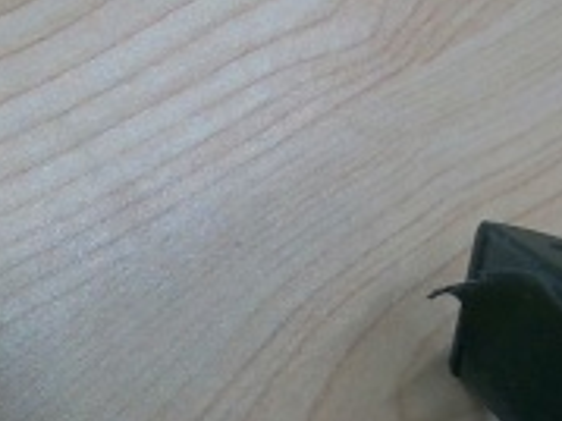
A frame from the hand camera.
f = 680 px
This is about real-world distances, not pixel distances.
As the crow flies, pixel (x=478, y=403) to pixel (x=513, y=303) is 0.029 meters.
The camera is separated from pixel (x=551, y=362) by 0.079 meters.
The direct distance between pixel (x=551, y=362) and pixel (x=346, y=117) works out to 0.063 meters.
